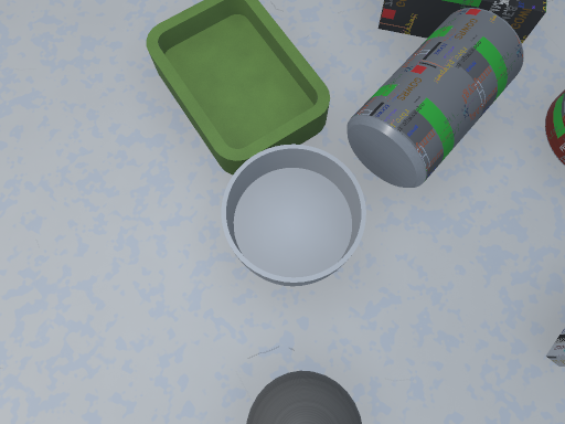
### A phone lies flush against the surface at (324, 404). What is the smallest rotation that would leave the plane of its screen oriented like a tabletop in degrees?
37 deg

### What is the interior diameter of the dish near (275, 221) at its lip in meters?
0.089 meters

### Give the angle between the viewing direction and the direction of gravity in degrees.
18 deg

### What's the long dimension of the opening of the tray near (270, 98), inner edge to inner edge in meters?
0.116 meters

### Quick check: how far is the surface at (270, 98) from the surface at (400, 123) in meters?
0.113 meters

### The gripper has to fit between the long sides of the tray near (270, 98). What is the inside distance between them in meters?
0.077 meters

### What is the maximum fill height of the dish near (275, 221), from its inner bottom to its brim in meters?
0.029 meters

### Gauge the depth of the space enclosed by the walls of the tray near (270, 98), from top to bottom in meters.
0.020 meters

